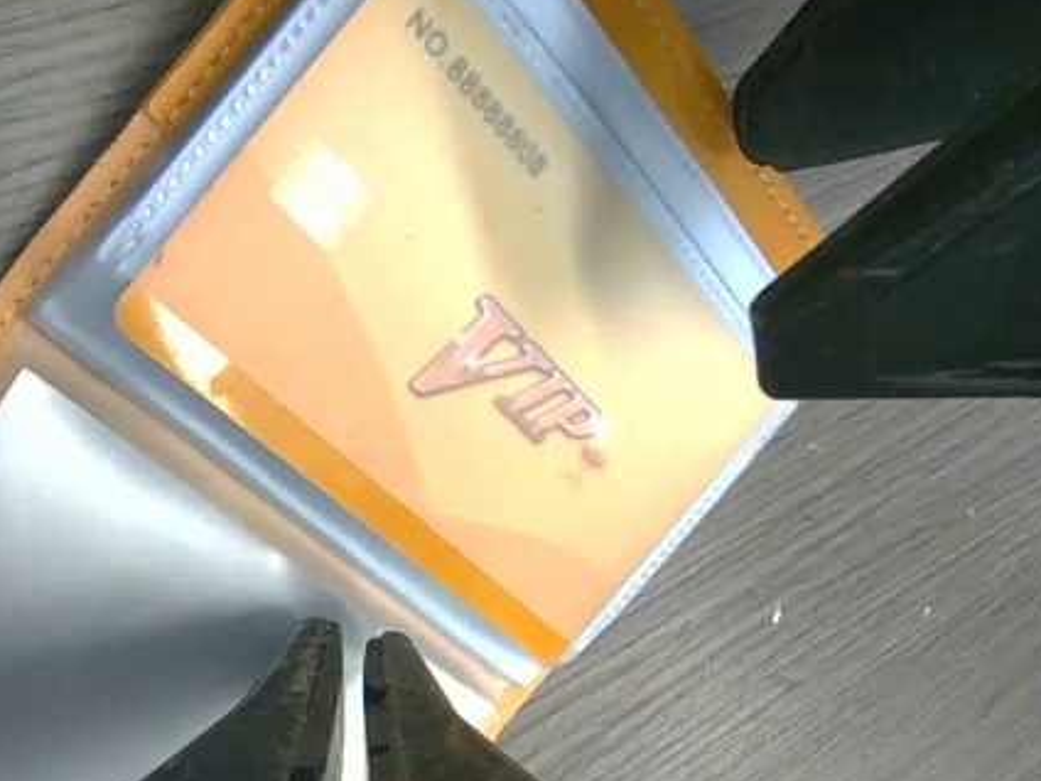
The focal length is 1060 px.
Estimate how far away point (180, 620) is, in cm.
13.5
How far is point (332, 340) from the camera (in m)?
0.13
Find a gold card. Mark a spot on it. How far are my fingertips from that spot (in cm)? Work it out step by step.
Where the fingertips would meet: pixel (347, 652), depth ≈ 14.9 cm
Gold card: pixel (421, 298), depth ≈ 13.4 cm
Forward = object depth - fingertip depth = 13.4 - 14.9 = -1.5 cm
Right of the fingertips ≈ 0.9 cm
Down from the fingertips ≈ -4.6 cm
Straight-line distance = √(forward² + right² + down²) = √((-1.5)² + 0.9² + (-4.6)²) = 4.9 cm
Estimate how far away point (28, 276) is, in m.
0.12
